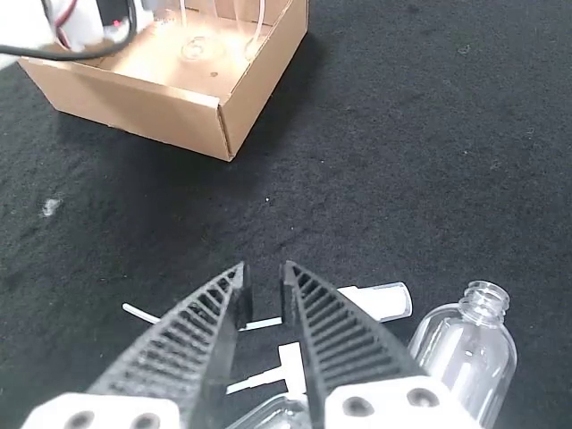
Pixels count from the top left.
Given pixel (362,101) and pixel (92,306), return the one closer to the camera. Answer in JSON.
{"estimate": "pixel (92,306)"}
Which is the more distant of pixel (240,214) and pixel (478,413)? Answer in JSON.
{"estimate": "pixel (240,214)"}
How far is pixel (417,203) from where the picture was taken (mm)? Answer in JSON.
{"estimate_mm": 248}
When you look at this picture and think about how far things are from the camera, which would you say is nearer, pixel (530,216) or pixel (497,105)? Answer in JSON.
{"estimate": "pixel (530,216)"}
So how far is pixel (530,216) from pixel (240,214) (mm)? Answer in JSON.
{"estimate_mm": 172}
